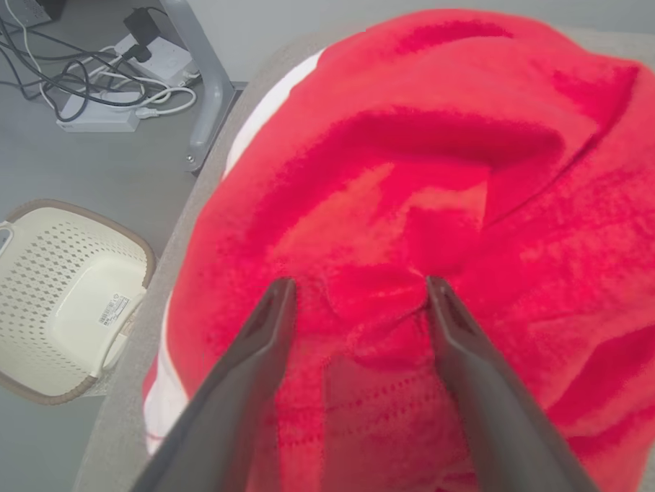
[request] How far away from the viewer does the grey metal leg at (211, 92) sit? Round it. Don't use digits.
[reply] sixty-eight centimetres
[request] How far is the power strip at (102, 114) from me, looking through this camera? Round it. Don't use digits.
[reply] eighty-three centimetres
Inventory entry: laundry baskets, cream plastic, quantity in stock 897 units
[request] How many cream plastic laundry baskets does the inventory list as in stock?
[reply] The inventory lists 897 units in stock.
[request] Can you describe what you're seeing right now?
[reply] I see a bunched-up piece of red fabric with some white showing at its edge, lying on a grey surface beneath my gripper, with a cream basket and some tangled cables on the floor to the left.
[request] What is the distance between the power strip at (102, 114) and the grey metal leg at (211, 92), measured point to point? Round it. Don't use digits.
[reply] thirty-two centimetres
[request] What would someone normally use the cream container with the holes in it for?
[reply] It's a basket, normally used for holding or carrying things such as laundry.
